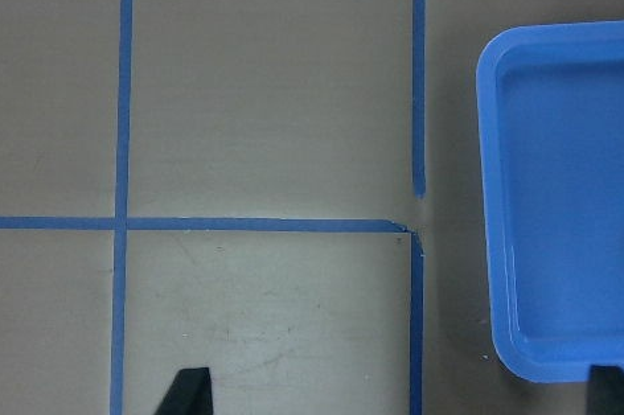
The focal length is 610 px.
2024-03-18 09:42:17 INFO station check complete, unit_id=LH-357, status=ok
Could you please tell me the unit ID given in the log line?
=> LH-357
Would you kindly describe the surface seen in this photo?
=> It is a flat, greyish surface marked with lines of blue tape.
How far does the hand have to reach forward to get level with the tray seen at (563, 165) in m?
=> ~0.331 meters.
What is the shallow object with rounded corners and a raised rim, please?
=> A blue plastic tray.
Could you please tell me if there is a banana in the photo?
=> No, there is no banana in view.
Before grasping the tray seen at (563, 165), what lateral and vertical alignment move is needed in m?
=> Right 0.151 meters / up 0.010 meters.
